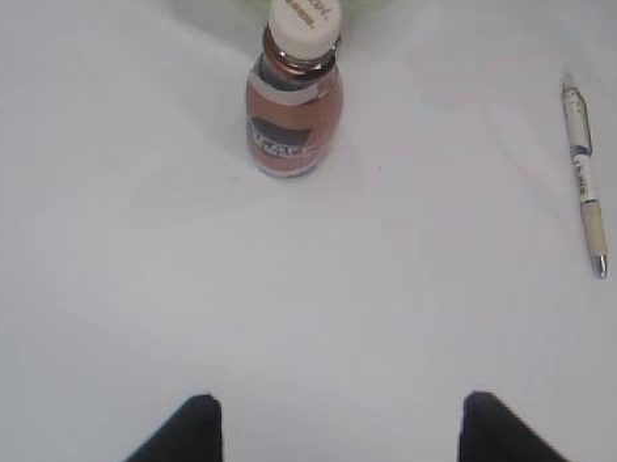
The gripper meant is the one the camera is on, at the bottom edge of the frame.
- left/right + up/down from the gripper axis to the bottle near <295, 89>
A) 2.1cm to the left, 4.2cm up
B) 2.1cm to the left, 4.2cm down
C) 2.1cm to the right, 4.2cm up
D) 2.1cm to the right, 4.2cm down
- A)
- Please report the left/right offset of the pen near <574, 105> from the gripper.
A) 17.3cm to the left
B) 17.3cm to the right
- B)
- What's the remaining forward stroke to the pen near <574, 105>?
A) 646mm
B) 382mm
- B)
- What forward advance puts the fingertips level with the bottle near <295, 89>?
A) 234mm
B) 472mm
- A)
